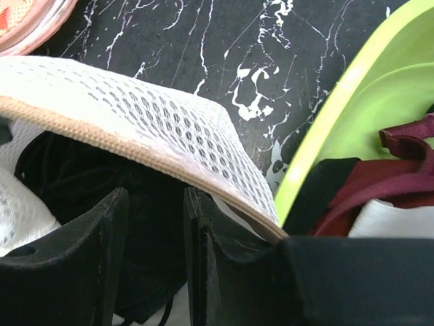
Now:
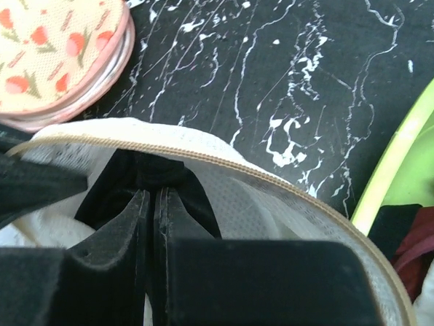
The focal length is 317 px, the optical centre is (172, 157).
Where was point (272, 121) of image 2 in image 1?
[240, 70]
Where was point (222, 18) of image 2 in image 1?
out of view
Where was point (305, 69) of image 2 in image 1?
[278, 13]
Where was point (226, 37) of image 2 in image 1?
out of view
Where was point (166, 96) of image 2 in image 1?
[125, 39]
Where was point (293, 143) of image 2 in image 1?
[260, 95]
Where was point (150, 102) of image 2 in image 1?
[107, 45]
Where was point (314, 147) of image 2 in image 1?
[282, 100]
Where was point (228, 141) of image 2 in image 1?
[191, 91]
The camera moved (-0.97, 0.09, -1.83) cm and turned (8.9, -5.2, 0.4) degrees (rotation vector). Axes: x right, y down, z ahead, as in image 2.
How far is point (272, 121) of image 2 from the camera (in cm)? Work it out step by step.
Match in image 1: (240, 70)
Lens distortion: small
With the camera's turn undone = (240, 70) rotated by (-8.9, 5.2, -0.4) degrees = (268, 119)
Disparity in x = 268 - 272 = -4 px, too small to triangulate
Depth ~ 25.7 cm
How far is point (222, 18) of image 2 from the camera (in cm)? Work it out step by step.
Match in image 1: out of view, so can't triangulate
Depth ~ 29.1 cm
